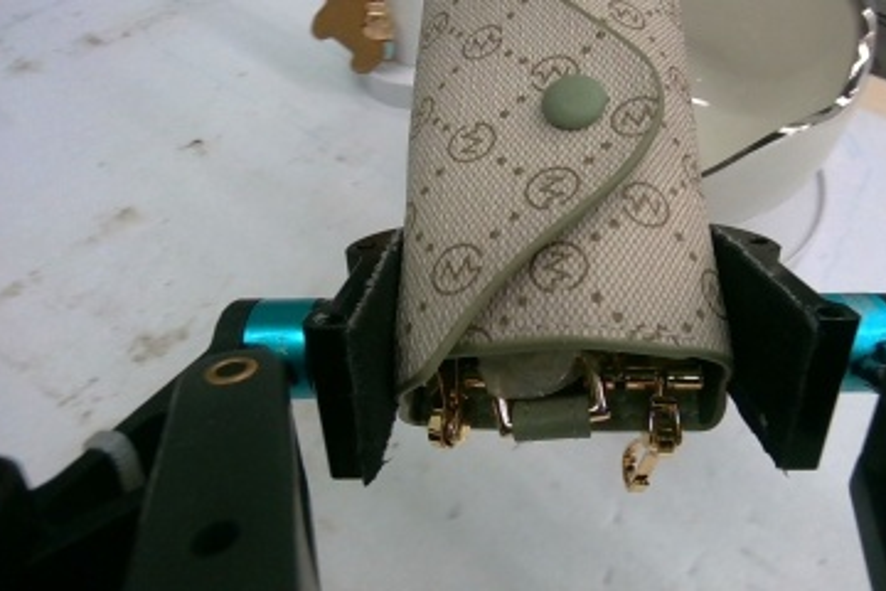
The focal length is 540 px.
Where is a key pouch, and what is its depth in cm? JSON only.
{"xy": [552, 195], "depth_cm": 8.7}
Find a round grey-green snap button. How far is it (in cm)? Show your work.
Location: (577, 102)
Edge pixels: (542, 102), (606, 102)
Span in the image = 606 - 542 = 64 px
Physical span ≈ 1.1 cm
Depth = focal length × physical span / span in the image = 540 × 1.1 / 64 = 9.3 cm
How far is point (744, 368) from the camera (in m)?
0.09
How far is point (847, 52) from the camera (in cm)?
17.6
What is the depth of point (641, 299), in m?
0.08
